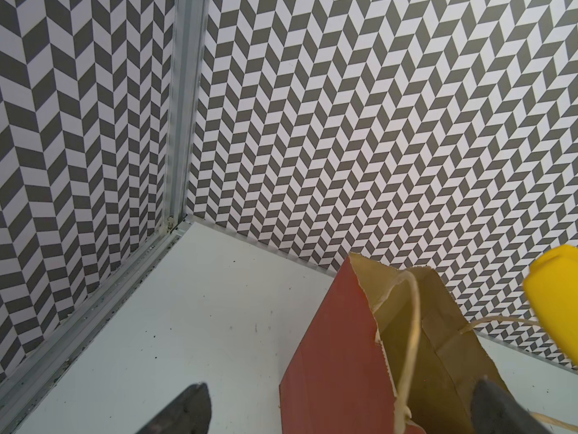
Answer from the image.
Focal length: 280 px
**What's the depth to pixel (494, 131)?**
~41.7 centimetres

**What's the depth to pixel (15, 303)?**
~32.4 centimetres

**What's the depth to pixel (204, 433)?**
~9.0 centimetres

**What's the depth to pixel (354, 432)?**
~19.7 centimetres

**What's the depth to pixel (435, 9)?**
~35.6 centimetres

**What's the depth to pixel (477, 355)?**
~23.6 centimetres

